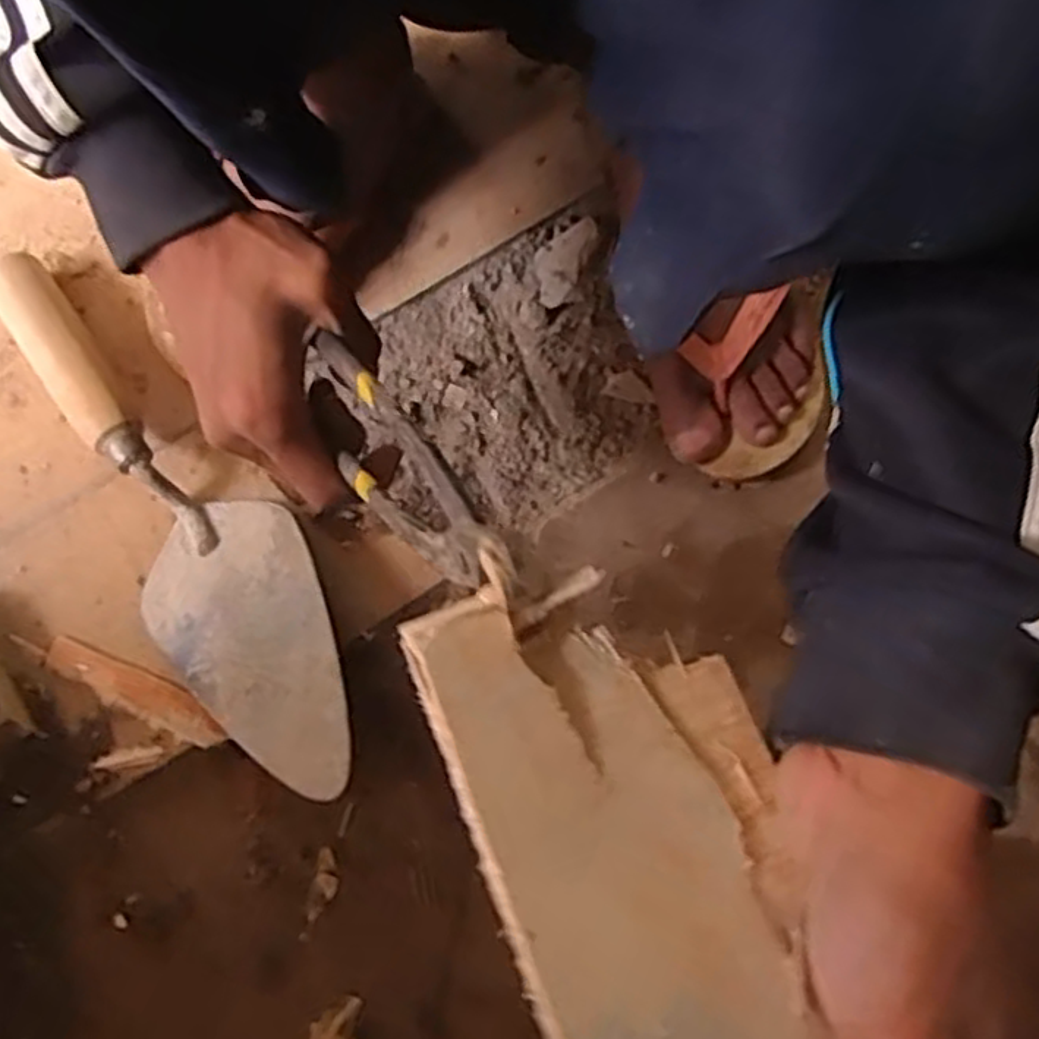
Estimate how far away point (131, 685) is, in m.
0.481
